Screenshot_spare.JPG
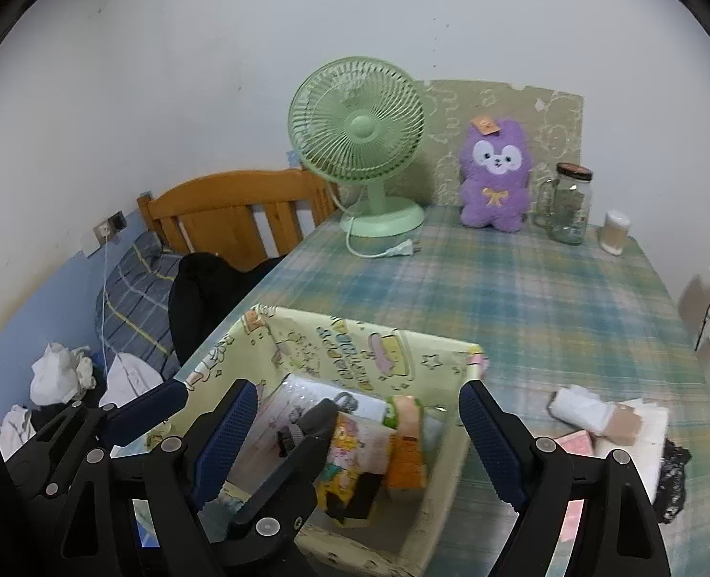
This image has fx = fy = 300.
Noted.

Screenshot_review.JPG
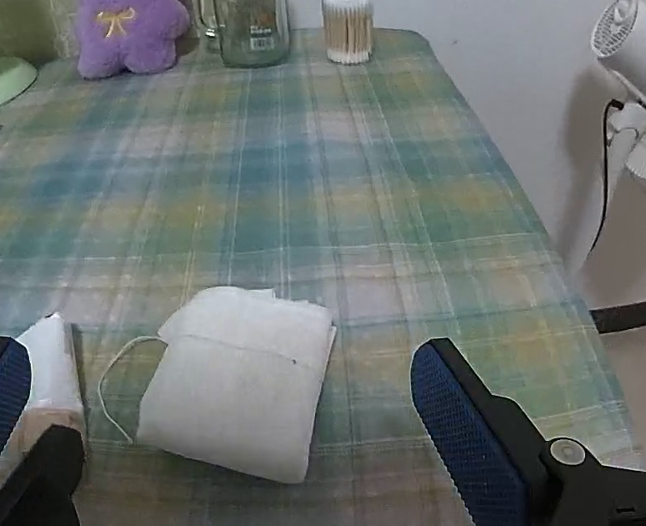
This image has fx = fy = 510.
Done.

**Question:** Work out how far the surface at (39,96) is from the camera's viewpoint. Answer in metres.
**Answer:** 0.512 meters

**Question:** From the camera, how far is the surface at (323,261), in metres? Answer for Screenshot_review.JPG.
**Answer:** 0.306 meters

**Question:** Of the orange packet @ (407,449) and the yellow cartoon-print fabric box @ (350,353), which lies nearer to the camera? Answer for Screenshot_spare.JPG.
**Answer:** the orange packet

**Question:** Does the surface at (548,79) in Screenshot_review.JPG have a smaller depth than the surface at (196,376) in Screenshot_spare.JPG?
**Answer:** no

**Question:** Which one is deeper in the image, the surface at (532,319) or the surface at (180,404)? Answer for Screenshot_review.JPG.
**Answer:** the surface at (532,319)

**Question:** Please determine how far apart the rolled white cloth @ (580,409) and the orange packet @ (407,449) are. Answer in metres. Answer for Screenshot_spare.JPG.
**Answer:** 0.164 meters

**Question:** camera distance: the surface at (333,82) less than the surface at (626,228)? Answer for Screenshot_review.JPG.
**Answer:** yes

